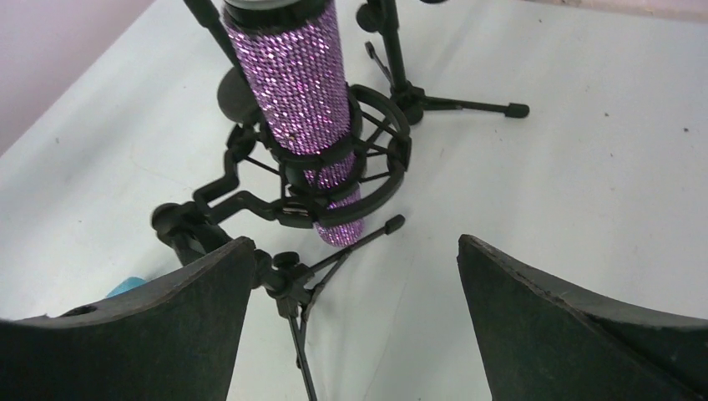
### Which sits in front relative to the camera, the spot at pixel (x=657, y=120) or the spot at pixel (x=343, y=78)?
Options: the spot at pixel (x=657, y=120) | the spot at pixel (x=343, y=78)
the spot at pixel (x=343, y=78)

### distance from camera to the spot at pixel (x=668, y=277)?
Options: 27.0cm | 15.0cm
27.0cm

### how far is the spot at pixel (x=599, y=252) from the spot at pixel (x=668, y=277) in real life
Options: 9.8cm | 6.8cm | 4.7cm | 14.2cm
4.7cm

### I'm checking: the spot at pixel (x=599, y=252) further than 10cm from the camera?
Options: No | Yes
Yes

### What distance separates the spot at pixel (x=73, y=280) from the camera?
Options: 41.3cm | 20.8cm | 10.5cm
41.3cm

